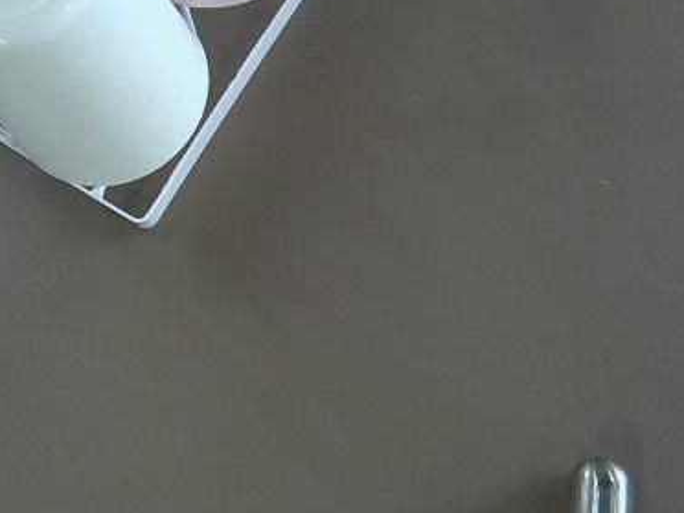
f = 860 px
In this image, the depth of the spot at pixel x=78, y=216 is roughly 38.3 cm.
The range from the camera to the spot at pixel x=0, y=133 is 38.4 cm.
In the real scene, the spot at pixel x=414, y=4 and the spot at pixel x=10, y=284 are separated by 22.3 cm, point to point.
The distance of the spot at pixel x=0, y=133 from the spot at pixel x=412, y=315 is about 20.2 cm.
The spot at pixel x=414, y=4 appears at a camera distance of 39.7 cm.
